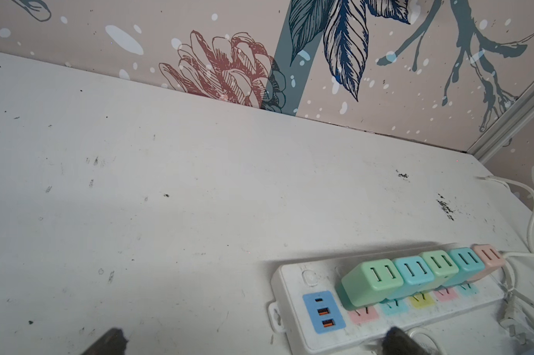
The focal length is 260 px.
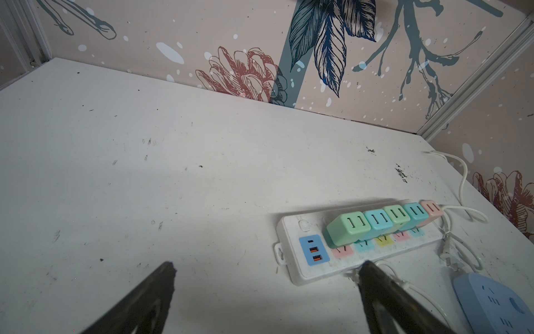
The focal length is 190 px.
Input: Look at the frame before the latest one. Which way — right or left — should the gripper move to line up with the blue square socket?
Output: right
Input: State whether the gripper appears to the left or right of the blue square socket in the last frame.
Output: left
